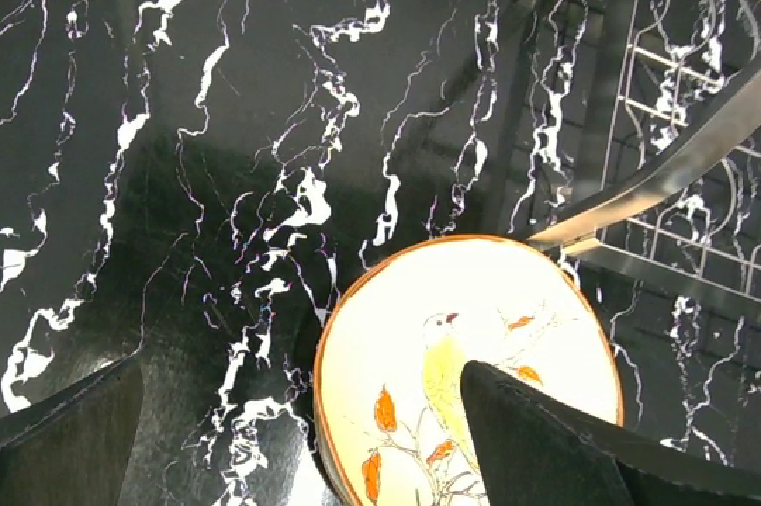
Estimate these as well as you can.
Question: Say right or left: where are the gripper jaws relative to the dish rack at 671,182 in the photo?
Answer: left

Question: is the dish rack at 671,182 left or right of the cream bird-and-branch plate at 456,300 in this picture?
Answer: right

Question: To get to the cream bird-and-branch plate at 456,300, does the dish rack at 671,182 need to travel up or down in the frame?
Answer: down

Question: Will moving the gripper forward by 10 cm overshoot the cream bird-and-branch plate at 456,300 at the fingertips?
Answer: no

